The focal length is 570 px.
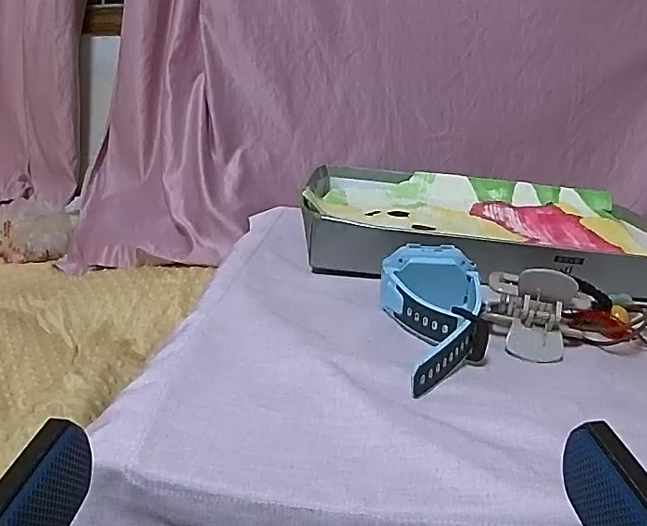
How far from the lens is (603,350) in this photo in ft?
1.00

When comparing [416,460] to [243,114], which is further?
[243,114]

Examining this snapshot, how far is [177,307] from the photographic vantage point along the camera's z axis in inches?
33.88

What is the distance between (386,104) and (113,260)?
0.64 m

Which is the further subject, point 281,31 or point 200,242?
point 281,31

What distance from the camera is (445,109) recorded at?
117.9 centimetres

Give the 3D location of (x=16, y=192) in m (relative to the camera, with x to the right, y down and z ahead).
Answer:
(-0.902, -0.208, 1.493)

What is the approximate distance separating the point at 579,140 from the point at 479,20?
347 millimetres

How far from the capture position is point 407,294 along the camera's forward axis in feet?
0.98

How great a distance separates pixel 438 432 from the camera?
0.720 feet

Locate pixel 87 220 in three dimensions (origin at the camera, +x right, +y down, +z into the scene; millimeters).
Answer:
(-527, -94, 1196)

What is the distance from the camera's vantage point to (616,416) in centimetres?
23.9

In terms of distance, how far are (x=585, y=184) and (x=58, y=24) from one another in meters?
1.37

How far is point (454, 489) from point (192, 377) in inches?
4.80

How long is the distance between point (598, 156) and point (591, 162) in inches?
0.90

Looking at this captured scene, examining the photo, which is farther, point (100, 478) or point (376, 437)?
point (376, 437)

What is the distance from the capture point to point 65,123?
1.41m

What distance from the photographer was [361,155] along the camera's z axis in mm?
1194

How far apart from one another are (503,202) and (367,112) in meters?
0.64

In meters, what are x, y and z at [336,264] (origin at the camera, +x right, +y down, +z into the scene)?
(0.009, 0.001, 0.383)

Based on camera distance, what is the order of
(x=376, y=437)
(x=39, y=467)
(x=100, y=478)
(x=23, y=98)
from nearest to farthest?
(x=39, y=467), (x=100, y=478), (x=376, y=437), (x=23, y=98)

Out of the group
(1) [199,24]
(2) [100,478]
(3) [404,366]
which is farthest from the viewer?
(1) [199,24]

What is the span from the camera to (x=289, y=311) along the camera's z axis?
319 millimetres
